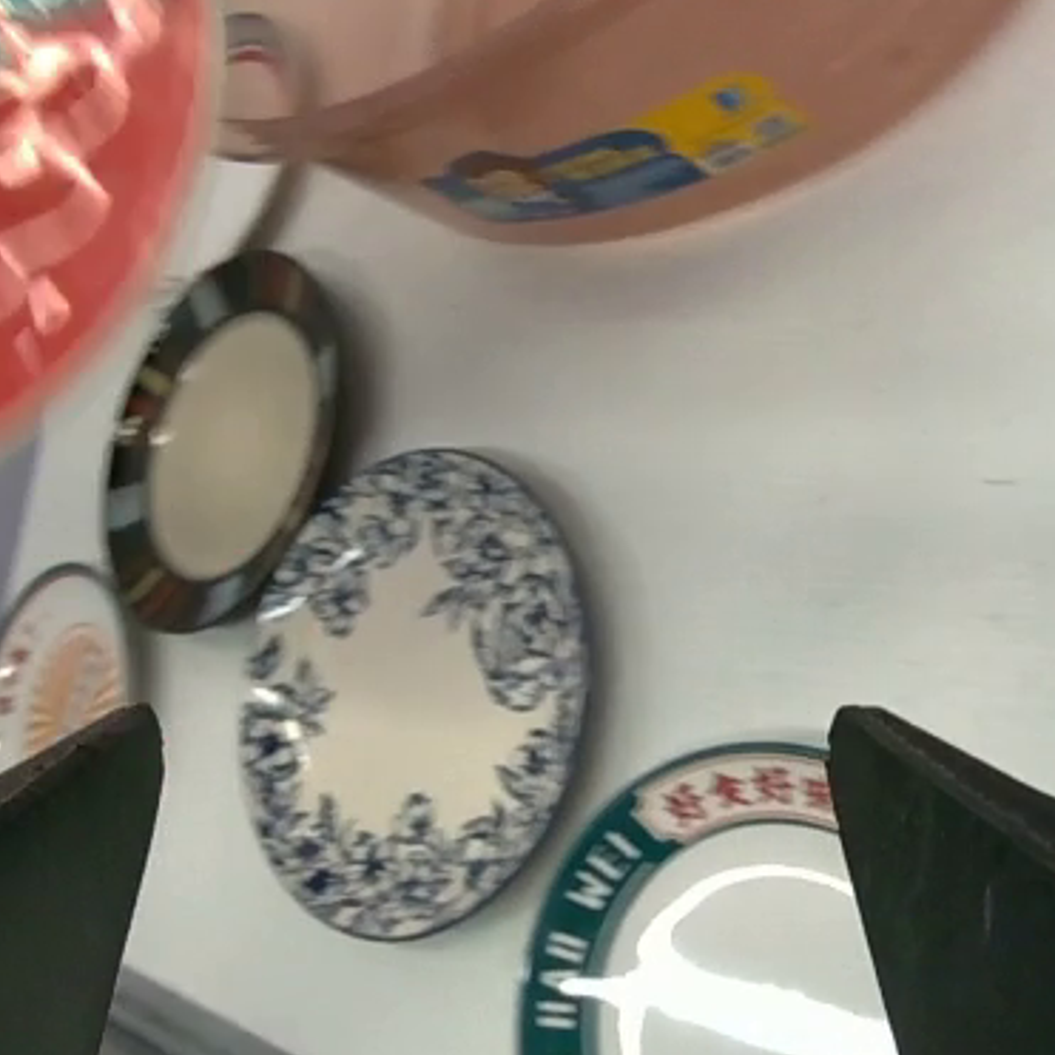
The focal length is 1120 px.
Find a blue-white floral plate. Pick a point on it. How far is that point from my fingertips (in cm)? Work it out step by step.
Where the fingertips would meet: at (487, 738), depth ≈ 14.9 cm
Blue-white floral plate: at (419, 698), depth ≈ 50.1 cm
Forward = object depth − fingertip depth = 50.1 − 14.9 = 35.2 cm
Right of the fingertips ≈ -3.5 cm
Down from the fingertips ≈ 3.8 cm
Distance = √(forward² + right² + down²) = √(35.2² + (-3.5)² + 3.8²) = 35.6 cm
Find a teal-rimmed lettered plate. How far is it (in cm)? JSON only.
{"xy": [774, 1010], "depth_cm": 36.0}
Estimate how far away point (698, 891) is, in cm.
38.7
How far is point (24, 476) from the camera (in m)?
0.86
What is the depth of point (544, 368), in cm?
49.7
